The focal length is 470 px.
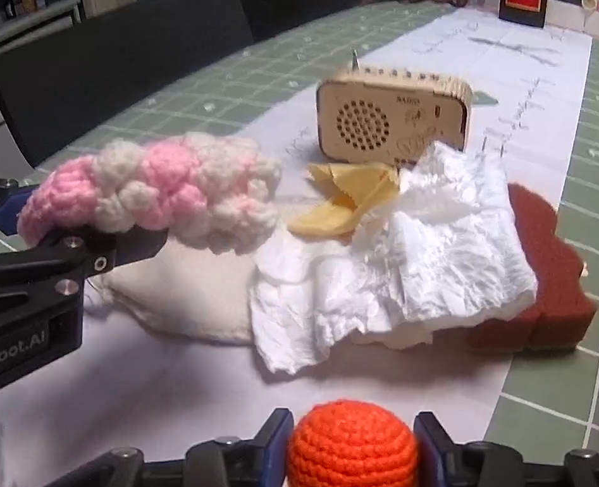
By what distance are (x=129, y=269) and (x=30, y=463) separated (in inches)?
4.93

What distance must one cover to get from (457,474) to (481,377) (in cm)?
14.0

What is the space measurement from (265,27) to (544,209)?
624mm

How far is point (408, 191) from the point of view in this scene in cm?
23.3

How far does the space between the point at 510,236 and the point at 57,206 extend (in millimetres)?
188

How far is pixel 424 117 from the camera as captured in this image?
33.3 cm

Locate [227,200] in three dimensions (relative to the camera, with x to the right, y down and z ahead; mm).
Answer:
(-25, -15, 162)

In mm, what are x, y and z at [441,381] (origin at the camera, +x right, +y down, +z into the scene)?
(68, 66, 217)

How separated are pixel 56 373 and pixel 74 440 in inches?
1.98

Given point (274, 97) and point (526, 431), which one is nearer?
point (526, 431)

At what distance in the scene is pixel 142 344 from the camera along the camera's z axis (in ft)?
0.836

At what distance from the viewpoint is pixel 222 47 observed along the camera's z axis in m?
0.679

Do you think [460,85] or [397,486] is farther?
[460,85]

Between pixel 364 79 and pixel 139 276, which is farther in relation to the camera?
pixel 364 79

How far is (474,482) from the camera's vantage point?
86 millimetres

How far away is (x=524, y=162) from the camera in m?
0.375

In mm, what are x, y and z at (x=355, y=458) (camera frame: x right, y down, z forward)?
(13, 52, 106)

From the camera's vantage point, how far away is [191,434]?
0.683ft

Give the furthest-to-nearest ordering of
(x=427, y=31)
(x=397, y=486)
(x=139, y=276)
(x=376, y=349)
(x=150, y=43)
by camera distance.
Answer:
(x=427, y=31)
(x=150, y=43)
(x=139, y=276)
(x=376, y=349)
(x=397, y=486)

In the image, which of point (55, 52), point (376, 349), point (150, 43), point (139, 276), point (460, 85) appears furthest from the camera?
point (150, 43)

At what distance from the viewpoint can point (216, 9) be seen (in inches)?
26.28

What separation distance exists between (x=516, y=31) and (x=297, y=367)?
820mm

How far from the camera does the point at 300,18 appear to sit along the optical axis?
0.817 m
